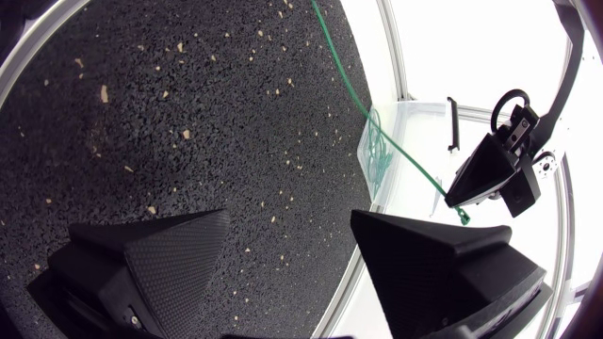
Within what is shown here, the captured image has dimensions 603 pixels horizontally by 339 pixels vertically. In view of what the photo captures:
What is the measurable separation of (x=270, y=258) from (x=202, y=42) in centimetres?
21.3

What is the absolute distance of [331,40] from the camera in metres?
0.256

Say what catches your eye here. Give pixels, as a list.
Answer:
- clear bin [415,123]

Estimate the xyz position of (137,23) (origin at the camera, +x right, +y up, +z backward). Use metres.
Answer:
(-0.091, 0.079, -0.081)

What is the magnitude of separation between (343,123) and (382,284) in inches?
10.58

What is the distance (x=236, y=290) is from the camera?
0.178 m

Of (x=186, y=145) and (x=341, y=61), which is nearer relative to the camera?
(x=186, y=145)

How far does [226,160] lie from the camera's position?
6.12 inches

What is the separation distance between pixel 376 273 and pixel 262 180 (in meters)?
0.133

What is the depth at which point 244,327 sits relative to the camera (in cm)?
19.1

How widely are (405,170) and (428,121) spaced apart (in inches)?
3.87

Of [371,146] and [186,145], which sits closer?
[186,145]

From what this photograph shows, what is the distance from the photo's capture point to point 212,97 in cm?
13.7

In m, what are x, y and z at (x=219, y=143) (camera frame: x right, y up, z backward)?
(-0.053, 0.011, -0.147)

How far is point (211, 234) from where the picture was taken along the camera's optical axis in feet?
0.271

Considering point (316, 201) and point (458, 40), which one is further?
point (458, 40)

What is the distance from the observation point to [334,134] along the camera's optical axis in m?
0.295

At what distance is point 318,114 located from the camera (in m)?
0.253
